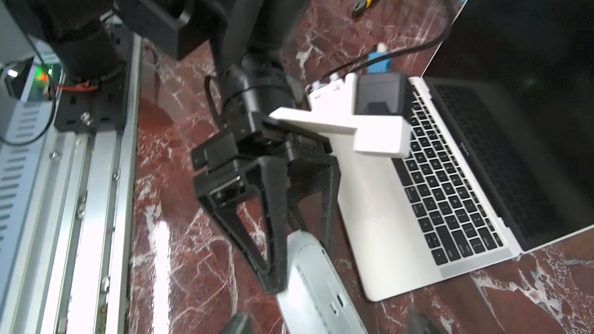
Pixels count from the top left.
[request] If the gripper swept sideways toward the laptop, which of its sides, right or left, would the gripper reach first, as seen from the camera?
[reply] left
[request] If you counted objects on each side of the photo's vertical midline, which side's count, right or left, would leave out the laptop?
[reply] left
